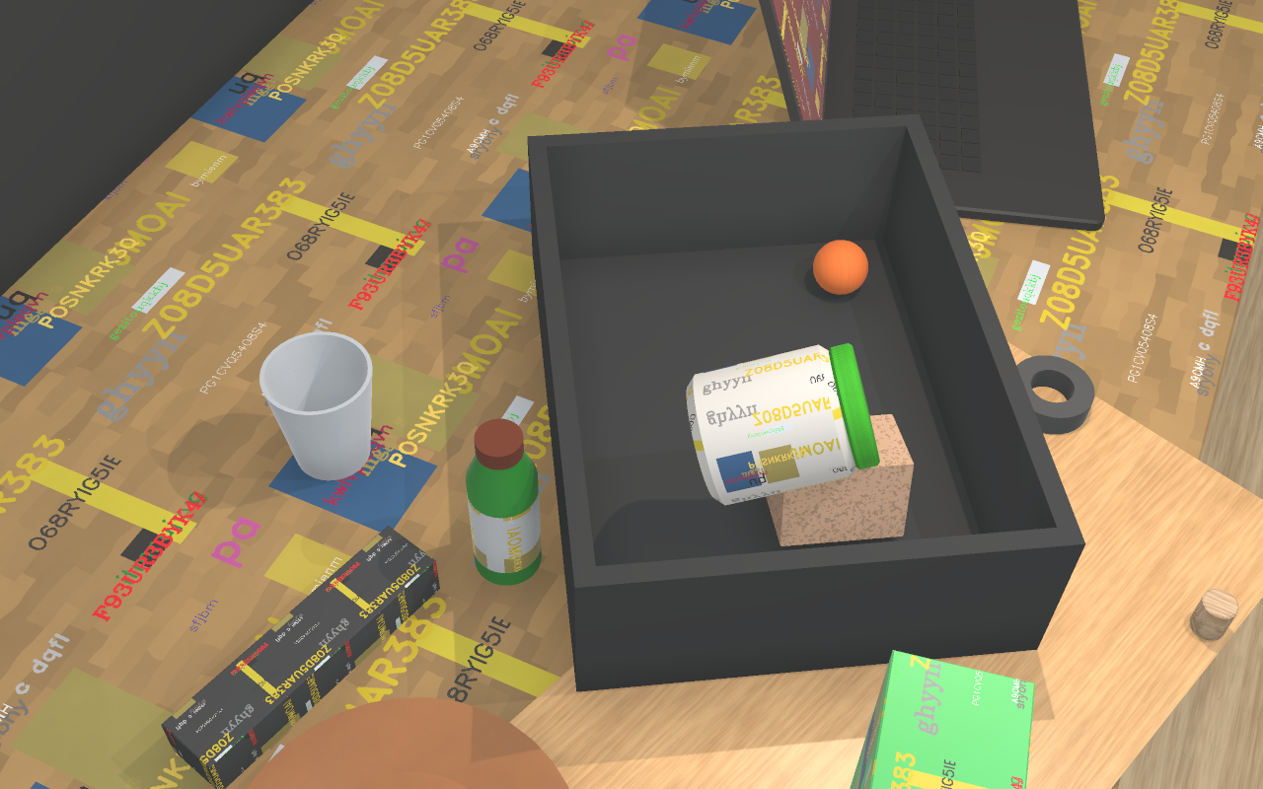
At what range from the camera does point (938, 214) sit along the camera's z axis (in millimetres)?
1022

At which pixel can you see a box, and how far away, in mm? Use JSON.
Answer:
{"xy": [301, 658], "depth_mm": 876}

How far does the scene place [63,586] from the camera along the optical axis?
0.95 m

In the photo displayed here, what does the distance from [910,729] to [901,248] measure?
56.6 cm

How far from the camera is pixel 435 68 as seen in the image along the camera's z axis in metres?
1.32

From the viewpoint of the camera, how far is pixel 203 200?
3.921 feet

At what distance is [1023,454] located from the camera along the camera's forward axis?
2.919 feet

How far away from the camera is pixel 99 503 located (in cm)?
99.1

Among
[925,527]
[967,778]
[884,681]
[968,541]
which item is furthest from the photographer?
[925,527]

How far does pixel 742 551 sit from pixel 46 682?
455 mm

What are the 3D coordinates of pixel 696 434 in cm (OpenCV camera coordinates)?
(3.9, 2.4, 86.5)

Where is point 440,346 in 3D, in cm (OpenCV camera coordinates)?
(-14.6, -3.7, 109.3)

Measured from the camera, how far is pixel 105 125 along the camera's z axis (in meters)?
1.16

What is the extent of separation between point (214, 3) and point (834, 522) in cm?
71.7

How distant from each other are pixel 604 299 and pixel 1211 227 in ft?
1.70

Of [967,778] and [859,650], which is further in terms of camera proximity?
[859,650]

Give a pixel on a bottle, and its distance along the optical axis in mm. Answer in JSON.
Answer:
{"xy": [503, 505], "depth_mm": 886}

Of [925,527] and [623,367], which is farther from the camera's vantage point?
[623,367]

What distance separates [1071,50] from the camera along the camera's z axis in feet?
4.39
